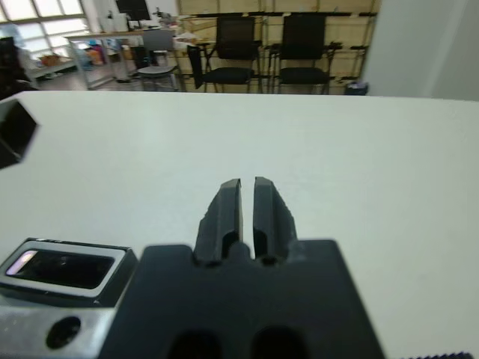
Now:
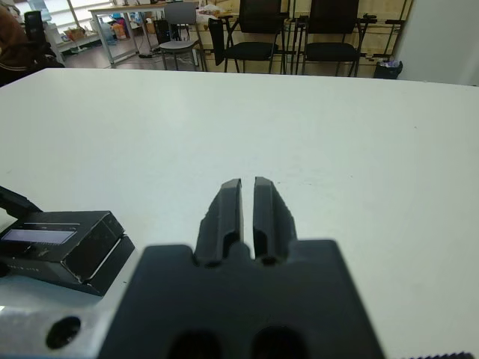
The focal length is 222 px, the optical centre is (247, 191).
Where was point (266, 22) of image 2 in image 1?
[241, 49]
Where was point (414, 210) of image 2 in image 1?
[406, 211]
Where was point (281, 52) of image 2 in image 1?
[257, 77]
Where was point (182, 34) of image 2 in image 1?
[160, 60]
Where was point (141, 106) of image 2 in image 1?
[126, 126]
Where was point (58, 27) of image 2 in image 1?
[31, 53]
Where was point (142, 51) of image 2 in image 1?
[120, 76]
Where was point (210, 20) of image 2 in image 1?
[188, 47]
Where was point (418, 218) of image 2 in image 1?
[411, 218]
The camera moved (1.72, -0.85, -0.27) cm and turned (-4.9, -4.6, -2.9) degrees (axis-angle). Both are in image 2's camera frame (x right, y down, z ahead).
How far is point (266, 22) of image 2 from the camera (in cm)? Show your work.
In image 1: (241, 49)
Lens distortion: small
Corrected for the turn = (241, 49) rotated by (4.9, 4.6, 2.9) degrees = (267, 21)
Disparity in x = 267 - 266 = 1 px, too small to triangulate
Depth: about 218.2 cm
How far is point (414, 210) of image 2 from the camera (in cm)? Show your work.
In image 1: (406, 211)
Lens distortion: small
Corrected for the turn = (406, 211) rotated by (4.9, 4.6, 2.9) degrees = (433, 202)
Disparity in x = 433 - 414 = 19 px
Pixels from centre = 433 - 247 = 186 px
Depth = (focal length * move right - pixels from centre * move ahead) / disparity = (222 * 1.72 - 186 * (-0.27)) / 19 = (381.84 - (-50.22)) / 19 = 432.06 / 19 = 22.7 cm
